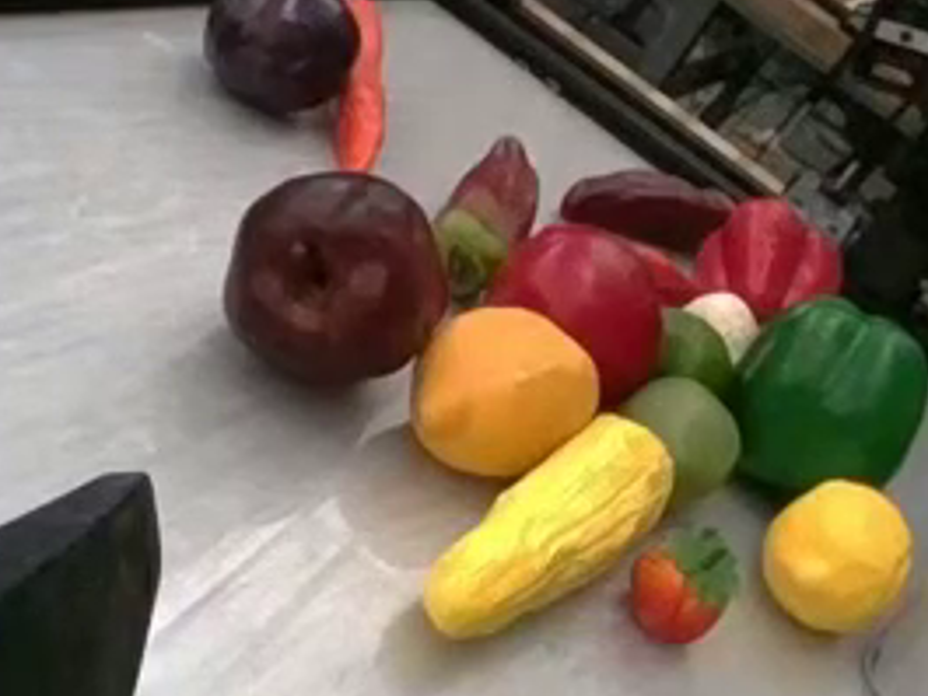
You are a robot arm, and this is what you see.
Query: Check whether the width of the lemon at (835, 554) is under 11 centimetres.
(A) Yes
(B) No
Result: (A)
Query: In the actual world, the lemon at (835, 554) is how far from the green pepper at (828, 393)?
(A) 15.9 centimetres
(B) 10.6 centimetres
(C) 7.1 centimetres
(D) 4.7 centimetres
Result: (C)
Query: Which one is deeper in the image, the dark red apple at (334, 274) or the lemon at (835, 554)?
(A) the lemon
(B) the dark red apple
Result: (A)
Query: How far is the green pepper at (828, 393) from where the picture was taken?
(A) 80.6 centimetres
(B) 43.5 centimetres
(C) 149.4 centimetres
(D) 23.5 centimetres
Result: (B)
